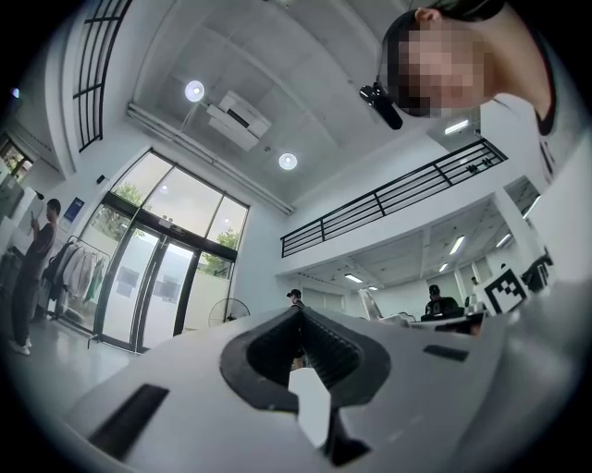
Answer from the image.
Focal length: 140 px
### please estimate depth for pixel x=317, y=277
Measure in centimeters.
It's about 530.2 centimeters away.

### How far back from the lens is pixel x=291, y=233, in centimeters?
454.4 centimeters from the camera.

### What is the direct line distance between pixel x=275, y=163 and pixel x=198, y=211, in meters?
My estimate is 3.083 meters.

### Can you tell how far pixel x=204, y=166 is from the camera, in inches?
Approximately 133.6 inches.

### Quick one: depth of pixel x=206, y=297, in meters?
Somewhere near 2.730 meters.

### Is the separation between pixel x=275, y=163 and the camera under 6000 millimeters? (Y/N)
Y

